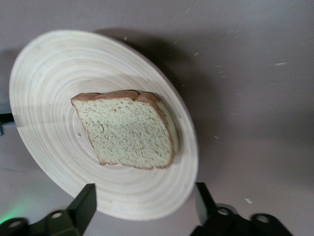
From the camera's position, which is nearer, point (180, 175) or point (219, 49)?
point (219, 49)

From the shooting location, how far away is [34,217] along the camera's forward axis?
545 mm

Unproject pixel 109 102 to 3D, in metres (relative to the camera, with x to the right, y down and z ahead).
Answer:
(-0.057, -0.019, 0.227)

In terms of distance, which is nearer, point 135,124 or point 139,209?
point 135,124

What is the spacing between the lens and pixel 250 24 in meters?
0.182

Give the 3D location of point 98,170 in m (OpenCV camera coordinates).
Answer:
(-0.104, 0.090, 0.332)

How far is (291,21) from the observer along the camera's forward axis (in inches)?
6.72

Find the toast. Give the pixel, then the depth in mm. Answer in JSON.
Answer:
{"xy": [127, 130], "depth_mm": 234}

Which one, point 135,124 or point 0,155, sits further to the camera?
point 0,155

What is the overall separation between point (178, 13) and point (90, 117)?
0.541ft

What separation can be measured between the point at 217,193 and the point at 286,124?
14.1cm

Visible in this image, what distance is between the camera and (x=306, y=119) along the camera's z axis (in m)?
0.200

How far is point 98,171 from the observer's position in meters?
0.333

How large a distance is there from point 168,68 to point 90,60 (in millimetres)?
94

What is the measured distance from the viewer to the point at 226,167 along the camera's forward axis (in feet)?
0.851

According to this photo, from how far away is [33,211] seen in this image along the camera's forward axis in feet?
1.742

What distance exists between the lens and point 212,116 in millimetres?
235

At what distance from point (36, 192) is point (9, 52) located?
1.145ft
